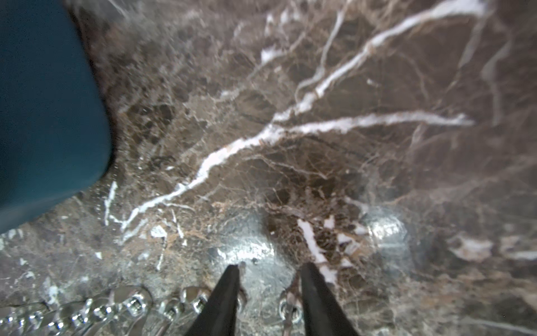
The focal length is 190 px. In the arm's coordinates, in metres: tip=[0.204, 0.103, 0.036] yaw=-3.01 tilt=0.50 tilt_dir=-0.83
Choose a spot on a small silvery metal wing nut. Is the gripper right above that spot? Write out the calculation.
Small silvery metal wing nut: at (289, 311)
Spot straight below the gripper: (278, 253)
Gap right in the image ≈ 0.007 m
Gap up in the image ≈ -0.035 m
Image right, in the arm's axes = (cos(yaw), sin(yaw)) = (cos(-3.01), sin(-3.01)) = (-0.991, -0.131)
Image up, in the arm's axes = (-sin(yaw), cos(yaw)) = (0.131, -0.991)
Move = gap right * image right + gap up * image up = 0.007 * (-0.991, -0.131) + (-0.035) * (0.131, -0.991) = (-0.012, 0.034) m
Target = tip + move = (0.204, 0.103) + (-0.012, 0.034) = (0.192, 0.137) m
Length of the move = sqrt((-0.012)^2 + 0.034^2) = 0.036 m
Lined up (within 0.02 m)? 0.036 >= 0.02, so no
